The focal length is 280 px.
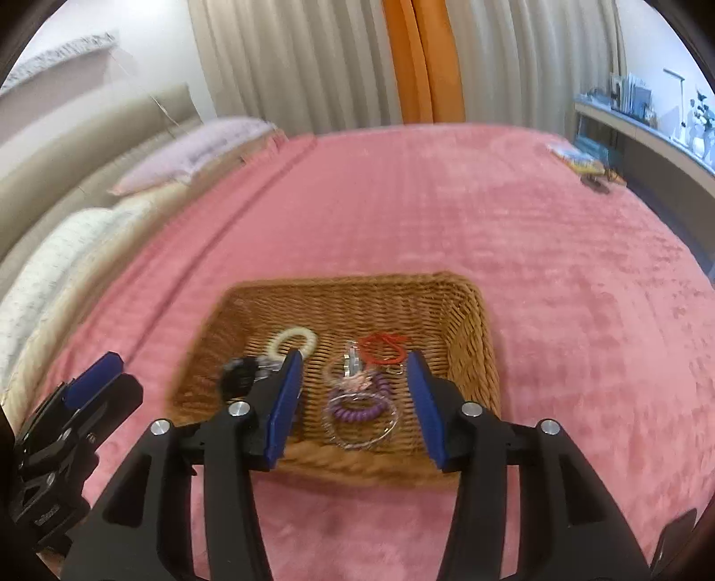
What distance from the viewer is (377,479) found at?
140 mm

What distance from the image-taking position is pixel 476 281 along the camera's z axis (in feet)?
1.058

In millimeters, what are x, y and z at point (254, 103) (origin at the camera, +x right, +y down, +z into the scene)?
(-748, -1375, 1583)

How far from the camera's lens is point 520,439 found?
2.36 inches

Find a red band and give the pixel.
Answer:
(384, 349)

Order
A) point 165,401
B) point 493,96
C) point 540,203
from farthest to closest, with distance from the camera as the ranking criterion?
point 493,96 → point 540,203 → point 165,401

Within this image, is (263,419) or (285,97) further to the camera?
(285,97)

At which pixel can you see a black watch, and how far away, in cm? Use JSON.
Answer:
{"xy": [239, 380], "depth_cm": 23.0}

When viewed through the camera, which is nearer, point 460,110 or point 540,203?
point 540,203

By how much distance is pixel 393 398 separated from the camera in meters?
0.227

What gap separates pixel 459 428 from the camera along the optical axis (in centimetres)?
7.0

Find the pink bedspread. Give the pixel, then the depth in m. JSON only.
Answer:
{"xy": [492, 246], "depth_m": 0.367}

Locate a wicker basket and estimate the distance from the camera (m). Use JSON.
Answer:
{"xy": [358, 284], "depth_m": 0.276}

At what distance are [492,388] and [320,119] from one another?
194.4 cm

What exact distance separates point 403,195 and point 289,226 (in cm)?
23.7

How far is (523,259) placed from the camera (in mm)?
334

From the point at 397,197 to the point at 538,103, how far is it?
1.678 metres

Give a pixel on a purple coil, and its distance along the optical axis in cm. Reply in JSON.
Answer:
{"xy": [358, 409], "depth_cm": 21.3}

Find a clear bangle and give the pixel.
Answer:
[367, 429]

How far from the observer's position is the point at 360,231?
458 millimetres

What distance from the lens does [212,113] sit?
1595mm

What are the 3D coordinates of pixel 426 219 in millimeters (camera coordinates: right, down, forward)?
(120, -122, 451)

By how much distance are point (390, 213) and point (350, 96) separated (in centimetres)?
149.5
